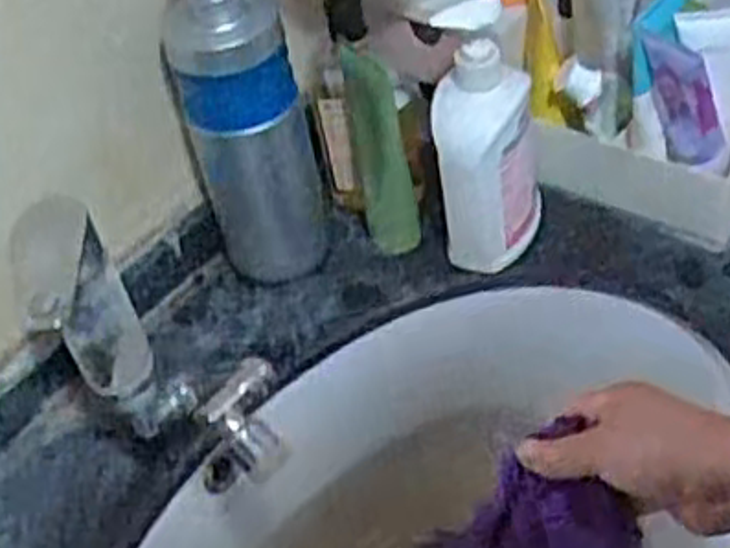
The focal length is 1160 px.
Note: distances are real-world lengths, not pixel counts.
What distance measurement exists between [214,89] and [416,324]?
22.3 cm

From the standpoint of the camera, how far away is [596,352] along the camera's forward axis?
854 mm

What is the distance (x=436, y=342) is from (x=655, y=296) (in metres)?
0.16

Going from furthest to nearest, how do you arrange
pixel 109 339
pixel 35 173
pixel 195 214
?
pixel 195 214 > pixel 35 173 > pixel 109 339

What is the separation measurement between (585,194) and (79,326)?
1.214ft

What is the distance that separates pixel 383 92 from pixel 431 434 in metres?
0.26

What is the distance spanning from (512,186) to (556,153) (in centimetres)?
4.0

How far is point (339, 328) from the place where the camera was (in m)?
0.81

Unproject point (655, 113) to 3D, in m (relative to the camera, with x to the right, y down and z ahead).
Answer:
(0.197, -0.109, 0.774)

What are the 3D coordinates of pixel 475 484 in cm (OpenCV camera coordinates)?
(8.4, 16.0, 89.5)

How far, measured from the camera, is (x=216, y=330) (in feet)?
2.70

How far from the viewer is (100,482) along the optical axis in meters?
0.74

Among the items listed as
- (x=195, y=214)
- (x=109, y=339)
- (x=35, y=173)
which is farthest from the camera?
(x=195, y=214)

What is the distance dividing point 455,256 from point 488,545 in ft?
0.68

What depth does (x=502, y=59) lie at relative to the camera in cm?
73.7

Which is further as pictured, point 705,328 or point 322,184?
point 322,184

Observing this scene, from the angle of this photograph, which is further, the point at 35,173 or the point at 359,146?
the point at 359,146

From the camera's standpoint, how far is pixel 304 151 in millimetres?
851

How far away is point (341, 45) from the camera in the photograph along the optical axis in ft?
2.65

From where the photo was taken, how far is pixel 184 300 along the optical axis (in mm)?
834

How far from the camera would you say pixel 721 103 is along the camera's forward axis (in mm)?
772

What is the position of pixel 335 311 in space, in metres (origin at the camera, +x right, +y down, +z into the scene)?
(-0.020, 0.025, 0.802)

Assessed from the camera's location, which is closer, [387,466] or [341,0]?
[341,0]
